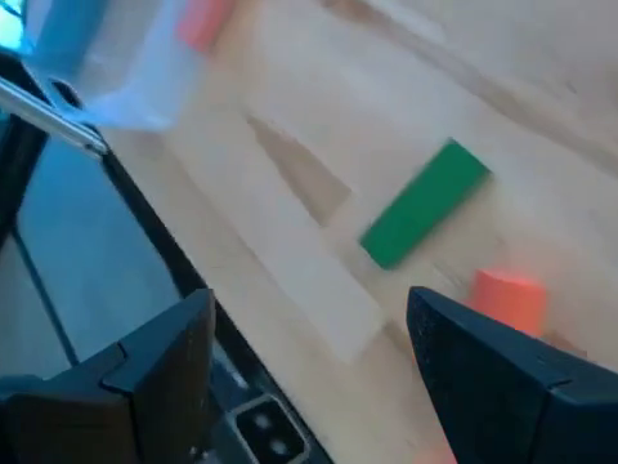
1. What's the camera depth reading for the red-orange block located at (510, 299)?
0.193 m.
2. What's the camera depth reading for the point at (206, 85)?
0.336 m.
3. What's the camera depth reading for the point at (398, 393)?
0.244 m.
